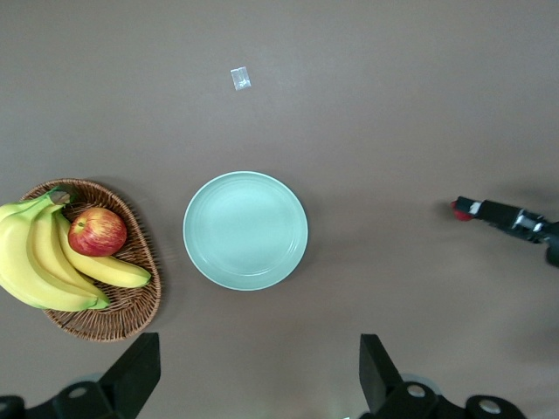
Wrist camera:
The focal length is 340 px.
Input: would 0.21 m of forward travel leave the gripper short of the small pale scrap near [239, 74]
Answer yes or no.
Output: yes
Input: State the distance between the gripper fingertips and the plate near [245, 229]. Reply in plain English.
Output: Straight-line range from the fingertips to the plate near [245, 229]: 0.396 m.
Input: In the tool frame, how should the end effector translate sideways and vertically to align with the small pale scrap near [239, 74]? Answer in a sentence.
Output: To center the small pale scrap near [239, 74] on the tool axis, the gripper moves 0.054 m to the left and 0.239 m up.
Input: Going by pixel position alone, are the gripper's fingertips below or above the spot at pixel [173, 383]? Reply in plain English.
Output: In the picture, the gripper's fingertips are above the spot at pixel [173, 383].
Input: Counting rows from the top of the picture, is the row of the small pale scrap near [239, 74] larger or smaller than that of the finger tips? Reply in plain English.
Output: The row number is smaller for the small pale scrap near [239, 74].
